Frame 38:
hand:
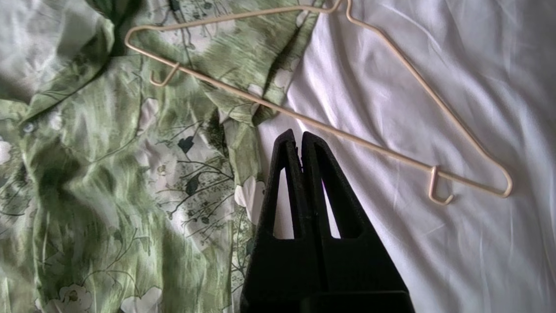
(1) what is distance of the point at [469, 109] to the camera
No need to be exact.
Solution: 0.30 m
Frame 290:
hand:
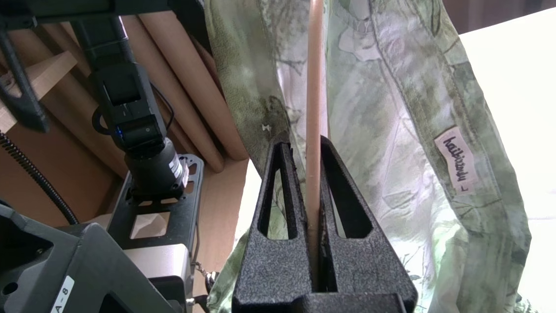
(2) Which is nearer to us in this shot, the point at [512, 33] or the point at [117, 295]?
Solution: the point at [117, 295]
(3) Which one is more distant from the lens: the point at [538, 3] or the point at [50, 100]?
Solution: the point at [50, 100]
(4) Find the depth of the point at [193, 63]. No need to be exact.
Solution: 1.26 m
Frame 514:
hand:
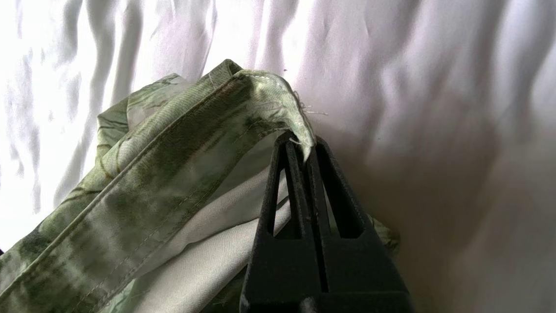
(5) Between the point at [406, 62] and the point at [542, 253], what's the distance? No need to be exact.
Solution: 0.12 m
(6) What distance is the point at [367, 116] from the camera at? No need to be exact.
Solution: 0.18 m
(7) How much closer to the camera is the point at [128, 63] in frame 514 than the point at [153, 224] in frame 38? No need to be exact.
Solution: 0.10 m
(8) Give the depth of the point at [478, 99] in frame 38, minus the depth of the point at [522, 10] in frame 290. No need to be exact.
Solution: -0.97 m
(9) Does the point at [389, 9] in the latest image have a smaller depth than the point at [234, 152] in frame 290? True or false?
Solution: true
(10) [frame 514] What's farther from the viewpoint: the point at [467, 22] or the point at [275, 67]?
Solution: the point at [275, 67]
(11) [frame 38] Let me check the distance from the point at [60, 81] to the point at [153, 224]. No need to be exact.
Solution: 0.20 m
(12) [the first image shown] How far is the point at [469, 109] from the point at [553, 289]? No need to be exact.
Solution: 0.19 m
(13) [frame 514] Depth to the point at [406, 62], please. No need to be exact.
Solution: 0.16 m
